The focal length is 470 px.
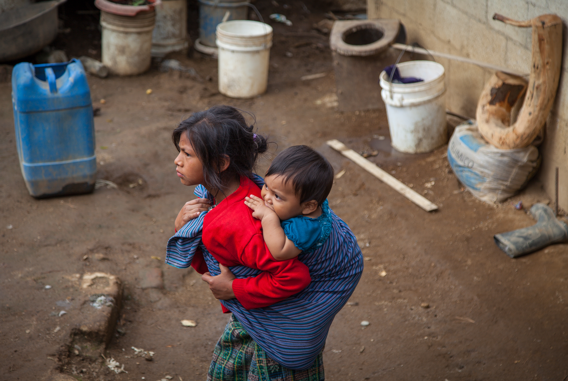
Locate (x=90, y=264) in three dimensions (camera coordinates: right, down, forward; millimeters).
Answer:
(-1323, 506, 3191)

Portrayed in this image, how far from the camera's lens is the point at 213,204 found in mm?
1682

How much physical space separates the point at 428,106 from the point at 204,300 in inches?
116

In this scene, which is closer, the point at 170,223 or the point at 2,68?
the point at 170,223

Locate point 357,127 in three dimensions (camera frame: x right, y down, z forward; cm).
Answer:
(89, -76, 564)

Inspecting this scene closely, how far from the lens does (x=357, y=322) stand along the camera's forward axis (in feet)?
9.63

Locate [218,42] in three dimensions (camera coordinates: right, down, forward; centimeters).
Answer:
(-88, -199, 628)

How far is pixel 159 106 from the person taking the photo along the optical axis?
20.3 feet

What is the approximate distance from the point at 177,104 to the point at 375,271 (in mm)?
3931

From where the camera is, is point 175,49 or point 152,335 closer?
point 152,335

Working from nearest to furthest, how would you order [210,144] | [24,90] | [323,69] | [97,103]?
[210,144]
[24,90]
[97,103]
[323,69]

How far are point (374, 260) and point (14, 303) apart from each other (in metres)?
2.38

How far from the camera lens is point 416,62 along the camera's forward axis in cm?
509

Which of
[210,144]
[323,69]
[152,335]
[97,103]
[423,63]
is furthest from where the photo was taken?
[323,69]

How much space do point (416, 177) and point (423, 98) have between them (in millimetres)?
775

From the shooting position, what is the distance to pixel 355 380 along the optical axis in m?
2.50

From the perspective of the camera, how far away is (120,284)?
9.79 ft

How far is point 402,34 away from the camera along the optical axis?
602 cm

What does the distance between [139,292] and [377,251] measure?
5.78ft

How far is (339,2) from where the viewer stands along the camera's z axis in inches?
390

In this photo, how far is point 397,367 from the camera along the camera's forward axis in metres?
2.58

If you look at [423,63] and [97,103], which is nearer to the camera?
[423,63]

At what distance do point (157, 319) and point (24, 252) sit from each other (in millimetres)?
1136
